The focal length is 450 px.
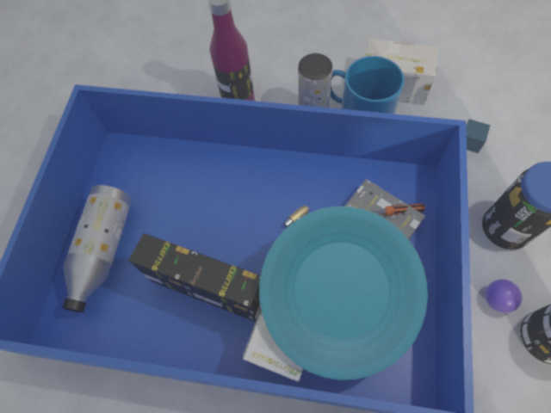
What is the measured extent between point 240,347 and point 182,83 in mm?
502

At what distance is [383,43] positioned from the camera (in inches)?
30.37

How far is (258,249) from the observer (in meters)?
0.705

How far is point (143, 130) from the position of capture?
2.591ft

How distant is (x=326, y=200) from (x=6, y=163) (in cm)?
57.0

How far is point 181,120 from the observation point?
29.21 inches

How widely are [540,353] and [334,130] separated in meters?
0.421

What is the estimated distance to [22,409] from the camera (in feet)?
2.054

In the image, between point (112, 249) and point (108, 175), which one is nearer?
point (112, 249)

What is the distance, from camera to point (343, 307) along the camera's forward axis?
57.0cm

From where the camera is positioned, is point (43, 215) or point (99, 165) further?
point (99, 165)

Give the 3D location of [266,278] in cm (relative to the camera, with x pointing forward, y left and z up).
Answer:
(55.6, 1.1, -8.9)

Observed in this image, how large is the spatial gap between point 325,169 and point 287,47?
0.284m

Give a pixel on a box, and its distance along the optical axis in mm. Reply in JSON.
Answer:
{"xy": [198, 276], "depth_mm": 582}

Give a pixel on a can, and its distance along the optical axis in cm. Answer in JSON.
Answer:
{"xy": [314, 80], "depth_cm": 68.2}

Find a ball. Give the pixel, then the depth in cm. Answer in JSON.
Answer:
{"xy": [503, 296], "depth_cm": 61.5}

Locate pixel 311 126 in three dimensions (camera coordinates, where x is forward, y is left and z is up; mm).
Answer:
(702, -56, 126)

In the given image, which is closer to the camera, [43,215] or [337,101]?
[43,215]

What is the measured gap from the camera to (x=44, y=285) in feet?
2.225

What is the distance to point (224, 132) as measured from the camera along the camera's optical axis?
2.478ft

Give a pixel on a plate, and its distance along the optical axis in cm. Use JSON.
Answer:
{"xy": [343, 292], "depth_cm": 57.3}
